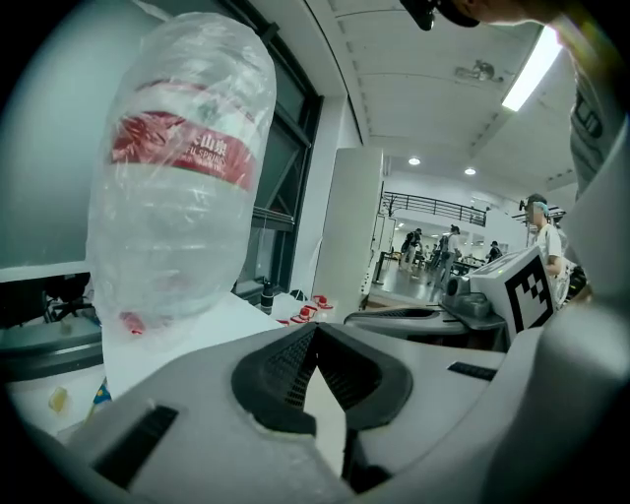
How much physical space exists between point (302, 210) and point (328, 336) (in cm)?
136.1

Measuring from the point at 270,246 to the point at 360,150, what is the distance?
1258 mm

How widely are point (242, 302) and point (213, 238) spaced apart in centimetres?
20.9

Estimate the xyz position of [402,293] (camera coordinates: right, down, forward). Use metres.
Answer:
(1.476, 0.750, 2.282)

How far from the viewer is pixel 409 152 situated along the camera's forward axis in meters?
1.97

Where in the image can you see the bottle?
(178, 178)

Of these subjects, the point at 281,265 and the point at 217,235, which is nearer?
the point at 217,235

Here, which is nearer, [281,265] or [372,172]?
[372,172]

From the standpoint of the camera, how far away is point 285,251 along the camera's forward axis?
1.43 m

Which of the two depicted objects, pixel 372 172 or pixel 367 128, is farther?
pixel 367 128

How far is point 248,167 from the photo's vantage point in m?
0.19

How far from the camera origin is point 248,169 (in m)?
0.19

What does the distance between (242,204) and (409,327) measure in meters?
0.24

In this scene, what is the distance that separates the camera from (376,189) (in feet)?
3.62

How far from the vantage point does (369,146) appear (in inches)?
87.22

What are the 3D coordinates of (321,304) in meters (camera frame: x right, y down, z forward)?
(0.044, 0.437, 1.143)

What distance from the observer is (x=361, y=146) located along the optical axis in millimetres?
2142

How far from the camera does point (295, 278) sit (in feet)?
4.68
